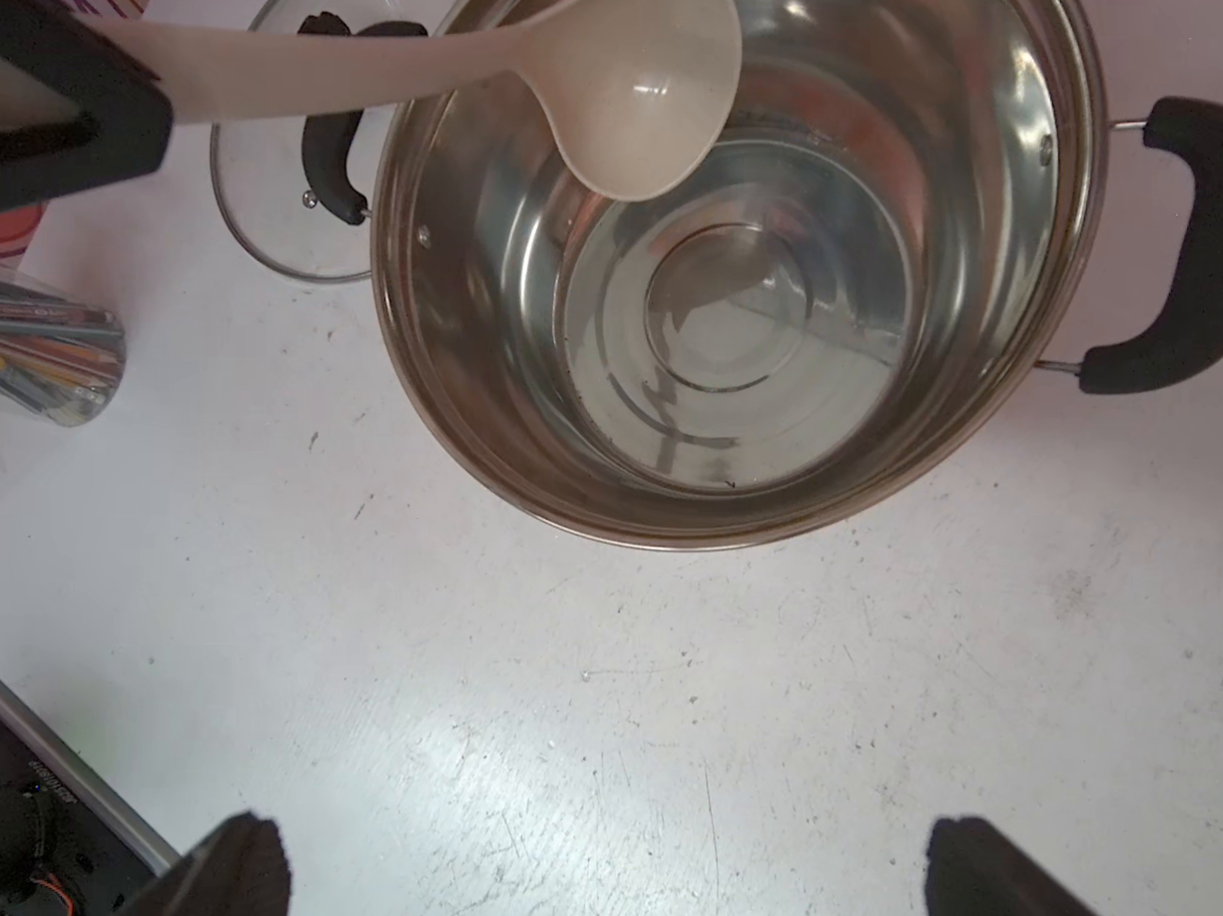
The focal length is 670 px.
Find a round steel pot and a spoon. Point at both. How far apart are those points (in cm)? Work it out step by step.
Round steel pot: at (693, 366), depth ~ 35.9 cm
Spoon: at (626, 59), depth ~ 28.4 cm
Difference in the image plane ~ 11.6 cm
Depth difference = 35.9 - 28.4 = 7.5 cm
Total distance = sqrt(difference in the image plane**2 + depth difference**2) = sqrt(11.6**2 + 7.5**2) = 13.8 cm
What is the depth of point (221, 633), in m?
0.413
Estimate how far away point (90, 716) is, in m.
0.430
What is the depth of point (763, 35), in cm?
31.2
